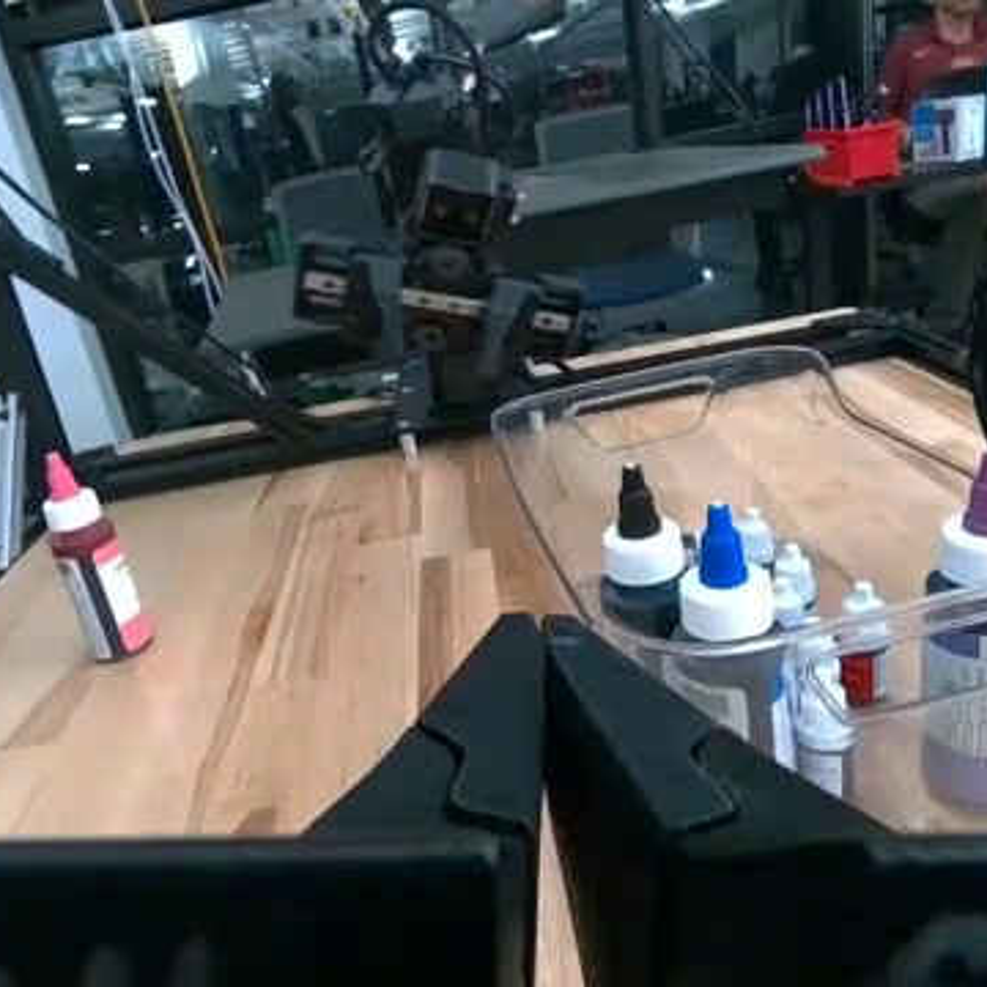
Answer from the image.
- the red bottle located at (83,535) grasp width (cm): 3
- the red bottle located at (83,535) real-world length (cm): 12
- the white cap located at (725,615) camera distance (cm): 27
